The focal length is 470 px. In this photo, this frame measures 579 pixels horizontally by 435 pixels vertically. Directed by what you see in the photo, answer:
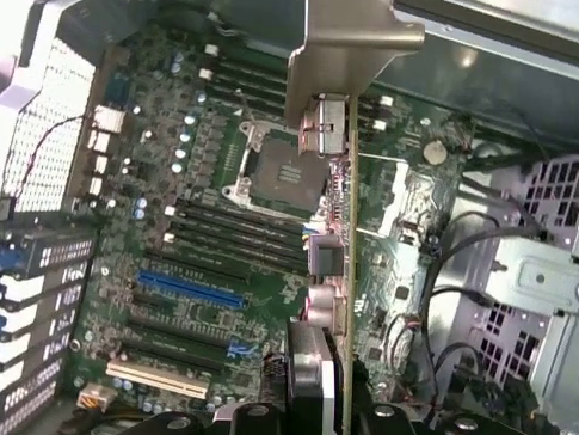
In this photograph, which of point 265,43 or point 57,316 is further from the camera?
point 265,43

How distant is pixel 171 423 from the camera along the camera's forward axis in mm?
97

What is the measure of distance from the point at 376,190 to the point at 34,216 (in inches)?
10.36

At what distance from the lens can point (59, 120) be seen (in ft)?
1.052

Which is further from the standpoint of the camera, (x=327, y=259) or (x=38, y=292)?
(x=38, y=292)

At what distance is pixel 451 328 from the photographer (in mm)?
420

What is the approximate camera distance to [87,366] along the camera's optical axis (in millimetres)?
399

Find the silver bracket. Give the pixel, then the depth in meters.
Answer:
(345, 28), 0.097 meters

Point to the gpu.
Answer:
(345, 231)

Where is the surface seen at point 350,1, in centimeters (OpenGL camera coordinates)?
(1.3, 4.5, -9.9)

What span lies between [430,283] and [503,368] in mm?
88

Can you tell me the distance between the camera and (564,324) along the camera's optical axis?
0.330 metres

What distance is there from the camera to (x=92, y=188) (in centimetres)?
38.1

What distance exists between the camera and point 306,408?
11.6 centimetres

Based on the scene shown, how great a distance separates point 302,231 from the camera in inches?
15.73

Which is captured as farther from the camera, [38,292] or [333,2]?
[38,292]

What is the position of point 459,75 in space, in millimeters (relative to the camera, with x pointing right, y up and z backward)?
(113, 94, -315)

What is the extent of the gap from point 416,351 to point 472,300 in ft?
0.229

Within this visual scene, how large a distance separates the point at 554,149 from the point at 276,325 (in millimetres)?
280
